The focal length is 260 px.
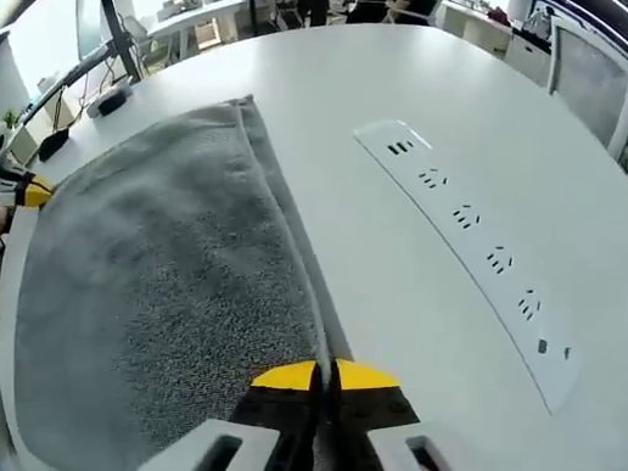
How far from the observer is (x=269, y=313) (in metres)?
0.128

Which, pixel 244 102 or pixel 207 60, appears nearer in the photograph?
pixel 244 102

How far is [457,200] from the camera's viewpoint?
0.181m

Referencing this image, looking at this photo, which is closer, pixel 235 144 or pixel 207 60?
pixel 235 144

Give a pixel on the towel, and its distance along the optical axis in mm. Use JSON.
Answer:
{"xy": [158, 303], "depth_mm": 132}

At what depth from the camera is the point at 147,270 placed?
0.473 feet

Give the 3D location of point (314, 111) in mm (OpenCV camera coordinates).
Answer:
(0, -130, 248)

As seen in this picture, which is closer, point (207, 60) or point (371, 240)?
point (371, 240)

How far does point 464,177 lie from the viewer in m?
0.195

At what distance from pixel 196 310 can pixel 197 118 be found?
21.4 centimetres

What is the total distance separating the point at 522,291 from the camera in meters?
0.138

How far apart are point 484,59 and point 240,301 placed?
0.729 meters

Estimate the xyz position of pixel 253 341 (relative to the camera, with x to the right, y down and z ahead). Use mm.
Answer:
(-31, 54, 120)

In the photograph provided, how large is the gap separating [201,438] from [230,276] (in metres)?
0.098

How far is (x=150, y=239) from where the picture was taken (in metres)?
0.157

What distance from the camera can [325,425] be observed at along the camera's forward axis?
3.78 inches

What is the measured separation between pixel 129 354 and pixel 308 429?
123 mm

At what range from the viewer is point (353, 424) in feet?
0.200
